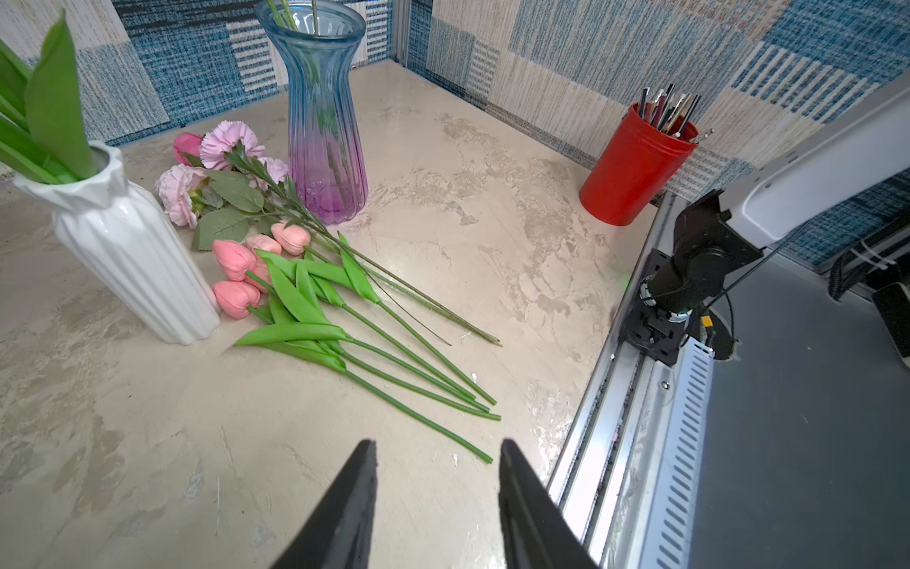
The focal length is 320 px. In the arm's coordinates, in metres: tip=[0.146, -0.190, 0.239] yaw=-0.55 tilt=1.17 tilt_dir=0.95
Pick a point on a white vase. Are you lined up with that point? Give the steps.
White vase: pixel (109, 220)
Where the gripper would land if lowered straight down: (399, 522)
Offset right in the image ≈ -0.211 m
Offset up in the image ≈ 0.141 m
Image right, in the arm's axes = (cos(yaw), sin(yaw)) = (cos(-0.55), sin(-0.55)) = (0.853, -0.523)
Image up, in the arm's axes = (-sin(yaw), cos(yaw)) = (0.523, 0.853)
Move = offset right × image right + offset up × image up = -0.211 × (0.853, -0.523) + 0.141 × (0.523, 0.853) = (-0.106, 0.231) m
Target = tip + move = (0.146, -0.190) + (-0.106, 0.231) = (0.040, 0.041) m
Distance to move = √((-0.106)² + 0.231²) = 0.254 m
Lined up (within 0.02 m)? 0.254 ≥ 0.02, so no
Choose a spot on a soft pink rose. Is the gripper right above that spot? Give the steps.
Soft pink rose: pixel (232, 133)
Where the gripper would land if lowered straight down: (399, 522)
Offset right in the image ≈ -0.231 m
Offset up in the image ≈ 0.346 m
Image right, in the arm's axes = (cos(yaw), sin(yaw)) = (cos(-0.55), sin(-0.55)) = (0.853, -0.523)
Image up, in the arm's axes = (-sin(yaw), cos(yaw)) = (0.523, 0.853)
Move = offset right × image right + offset up × image up = -0.231 × (0.853, -0.523) + 0.346 × (0.523, 0.853) = (-0.016, 0.416) m
Target = tip + move = (0.146, -0.190) + (-0.016, 0.416) = (0.130, 0.226) m
Distance to move = √((-0.016)² + 0.416²) = 0.416 m
Lined up (within 0.02 m)? 0.416 ≥ 0.02, so no
